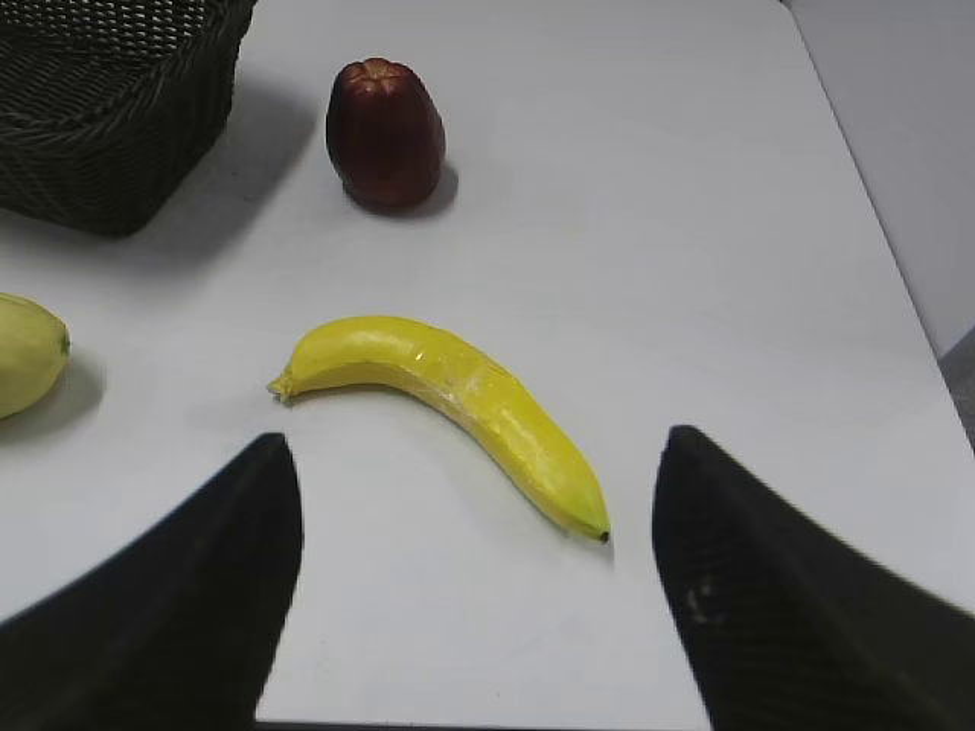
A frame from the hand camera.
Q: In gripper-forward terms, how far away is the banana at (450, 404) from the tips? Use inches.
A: Something like 8.4 inches.
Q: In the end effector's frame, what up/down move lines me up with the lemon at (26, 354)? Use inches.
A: The up/down offset of the lemon at (26, 354) from the tool axis, in the end effector's frame, is 2.9 inches down.
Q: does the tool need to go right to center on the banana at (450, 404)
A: No
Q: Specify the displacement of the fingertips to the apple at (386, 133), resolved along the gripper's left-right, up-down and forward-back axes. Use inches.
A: Estimate: 1.9 inches to the left, 0.2 inches up and 12.9 inches forward.
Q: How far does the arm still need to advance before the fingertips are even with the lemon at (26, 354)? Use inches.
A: About 8.3 inches along the axis.
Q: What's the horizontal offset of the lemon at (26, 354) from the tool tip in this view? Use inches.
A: 7.9 inches to the left, approximately.
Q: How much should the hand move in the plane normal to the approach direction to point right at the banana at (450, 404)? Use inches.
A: The sideways and vertical offset from the gripper's axis to the banana at (450, 404) is 0.5 inches to the left and 4.1 inches down.
